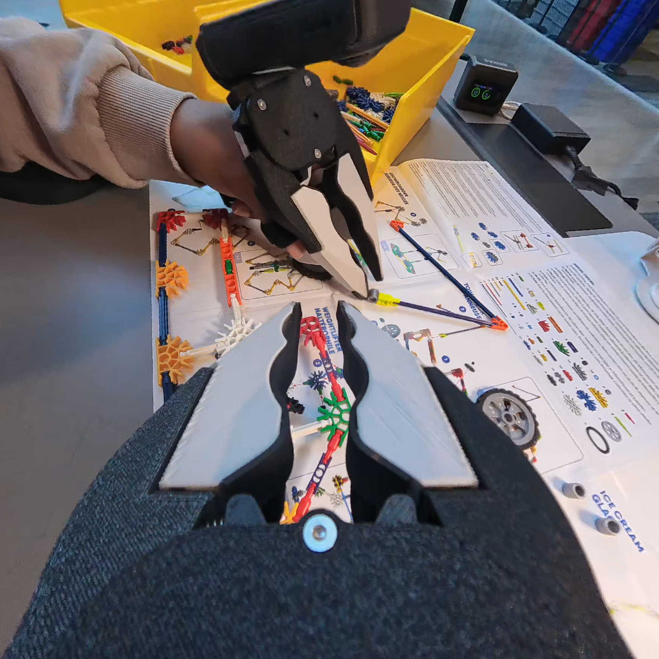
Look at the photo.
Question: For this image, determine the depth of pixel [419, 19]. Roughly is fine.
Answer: 42 centimeters

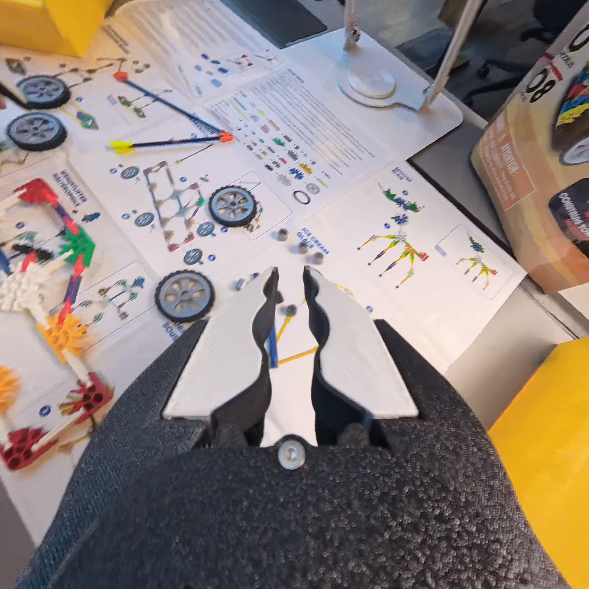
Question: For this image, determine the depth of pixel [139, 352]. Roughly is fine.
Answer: 19 centimeters

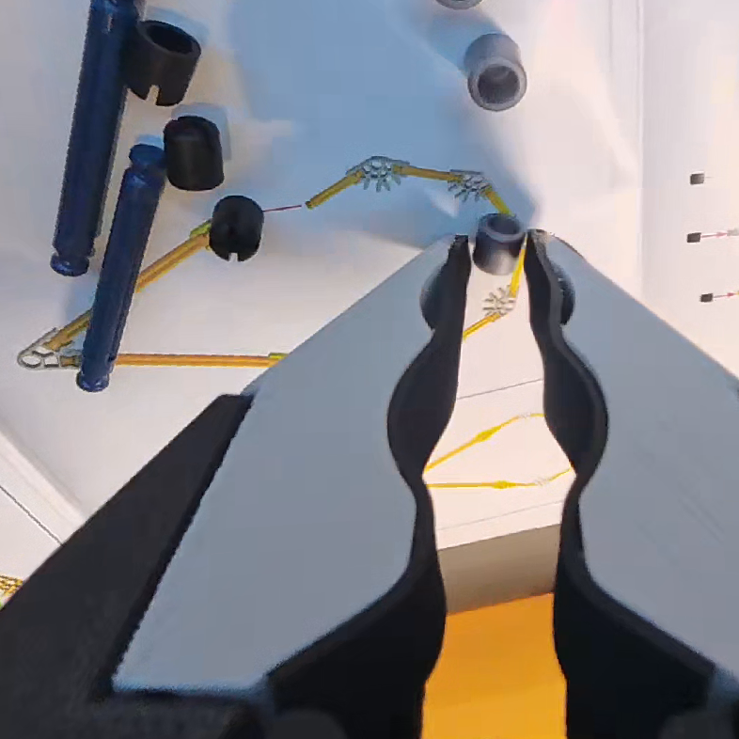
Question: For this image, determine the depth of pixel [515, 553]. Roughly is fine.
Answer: 24 centimeters

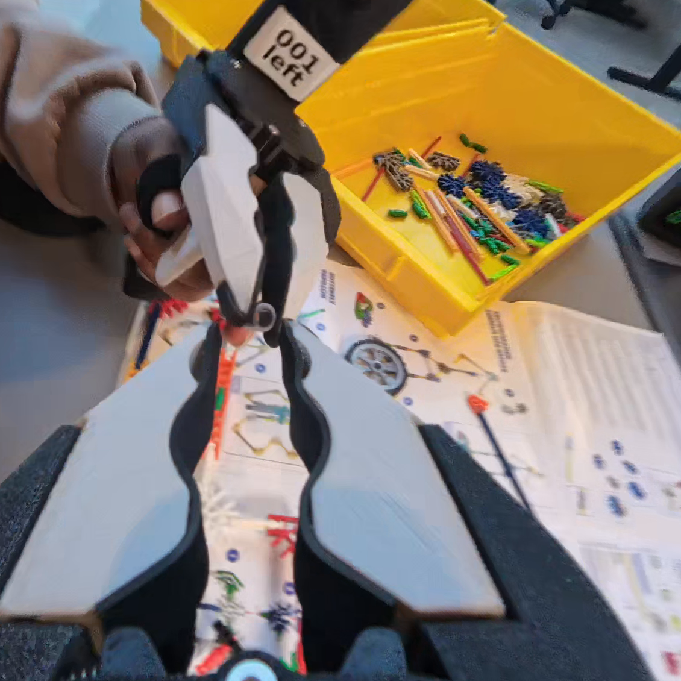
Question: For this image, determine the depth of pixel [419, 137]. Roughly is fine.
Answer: 54 centimeters

